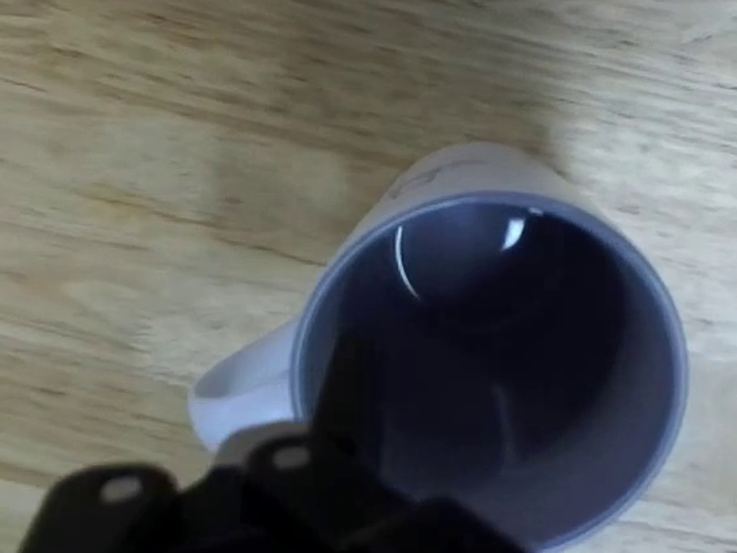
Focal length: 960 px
Tell me if the mug at (498, 323) is beyond 20 inches from the camera.
no

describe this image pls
A wrist camera view looks down into a pale mug with a handle, standing on light wood grain, with dark gripper parts in the foreground.

Can you estimate how far the mug at (498, 323) is from pixel (496, 41), in inches? Round it.
4 inches

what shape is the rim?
The rim is round.

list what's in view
A mug on a wooden surface, with part of a black gripper at the bottom edge.

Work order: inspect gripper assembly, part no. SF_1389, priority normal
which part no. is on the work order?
The part number is SF_1389.

